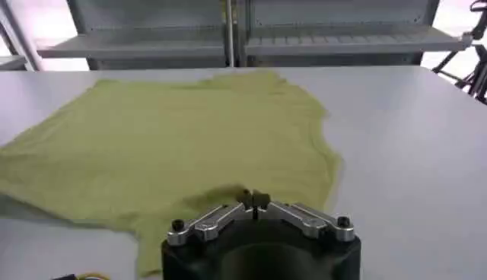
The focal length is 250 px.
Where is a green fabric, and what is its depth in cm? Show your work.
Location: (146, 154)
Edges: (43, 209), (319, 102)
Span in the image = √((319 - 43)² + (209 - 102)²) = 296 px
Real span ≈ 45.9 cm
Distance from the camera = focal length × real span / span in the image = 250 × 45.9 / 296 = 38.8 cm
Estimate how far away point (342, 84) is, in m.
0.571
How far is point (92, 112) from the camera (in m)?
0.496
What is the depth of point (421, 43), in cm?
100.5
